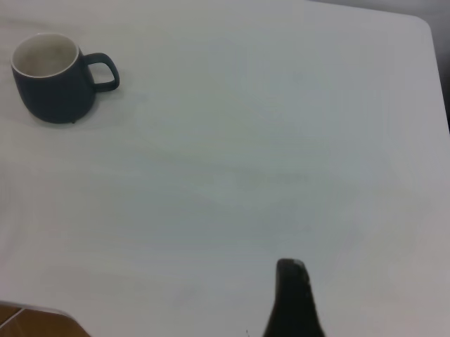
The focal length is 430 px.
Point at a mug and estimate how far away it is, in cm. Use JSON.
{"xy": [53, 77], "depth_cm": 49.6}
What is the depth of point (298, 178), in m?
0.535
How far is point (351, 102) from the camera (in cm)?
60.2
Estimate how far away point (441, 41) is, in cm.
74.8
